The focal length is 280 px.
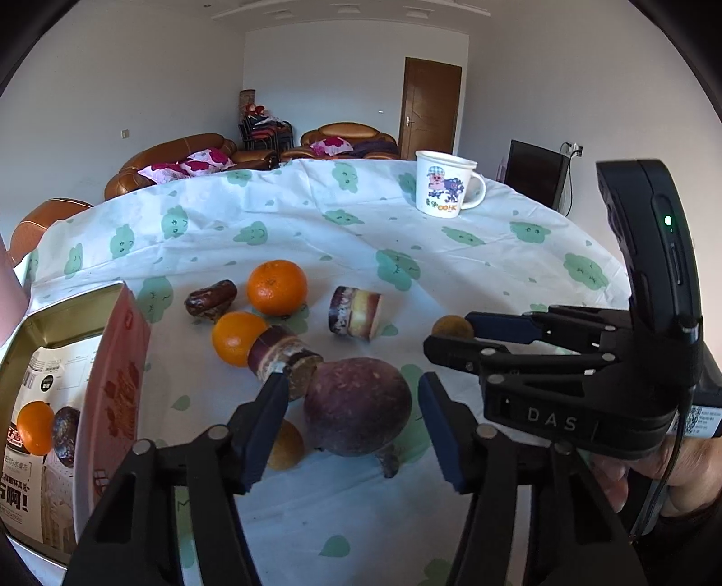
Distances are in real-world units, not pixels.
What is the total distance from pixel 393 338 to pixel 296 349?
0.263 feet

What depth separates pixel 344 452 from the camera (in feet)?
0.345

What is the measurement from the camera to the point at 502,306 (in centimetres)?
23.2

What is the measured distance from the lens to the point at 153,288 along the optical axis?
0.219 metres

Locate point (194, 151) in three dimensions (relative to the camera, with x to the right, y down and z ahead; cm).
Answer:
(-180.4, -178.5, 237.0)

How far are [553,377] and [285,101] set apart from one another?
4.805m

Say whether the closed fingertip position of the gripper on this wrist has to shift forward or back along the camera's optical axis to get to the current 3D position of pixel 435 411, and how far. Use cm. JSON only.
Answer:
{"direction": "back", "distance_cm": 4.1}

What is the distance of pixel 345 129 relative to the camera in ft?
10.899

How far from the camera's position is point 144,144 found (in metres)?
1.863

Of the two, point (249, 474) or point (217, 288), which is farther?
point (217, 288)

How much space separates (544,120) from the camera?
145.5 centimetres

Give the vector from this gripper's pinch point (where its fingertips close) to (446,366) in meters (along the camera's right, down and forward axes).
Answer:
(0.053, -0.002, 0.018)

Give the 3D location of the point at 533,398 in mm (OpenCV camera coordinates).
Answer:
(63, 31, 78)

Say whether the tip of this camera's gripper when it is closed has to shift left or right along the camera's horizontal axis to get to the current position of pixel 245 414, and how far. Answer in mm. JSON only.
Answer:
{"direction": "left", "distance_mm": 35}

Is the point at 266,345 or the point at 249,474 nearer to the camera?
the point at 249,474

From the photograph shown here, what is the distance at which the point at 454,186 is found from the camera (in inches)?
14.55

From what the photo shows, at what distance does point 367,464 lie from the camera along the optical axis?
12.2 cm

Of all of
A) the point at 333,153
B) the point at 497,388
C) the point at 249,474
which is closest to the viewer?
the point at 249,474

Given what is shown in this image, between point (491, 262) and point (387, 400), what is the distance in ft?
0.862

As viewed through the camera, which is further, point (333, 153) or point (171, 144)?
point (333, 153)

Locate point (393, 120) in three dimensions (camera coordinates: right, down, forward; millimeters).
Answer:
(611, -2895, 3492)

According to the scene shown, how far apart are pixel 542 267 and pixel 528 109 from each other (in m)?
2.628

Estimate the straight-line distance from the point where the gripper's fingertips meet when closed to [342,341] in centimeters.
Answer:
6.2

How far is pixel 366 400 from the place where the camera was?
0.336ft

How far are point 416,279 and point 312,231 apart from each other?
0.142 meters

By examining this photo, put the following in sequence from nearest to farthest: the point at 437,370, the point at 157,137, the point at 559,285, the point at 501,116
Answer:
the point at 437,370 < the point at 559,285 < the point at 157,137 < the point at 501,116

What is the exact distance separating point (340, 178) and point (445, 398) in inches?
16.37
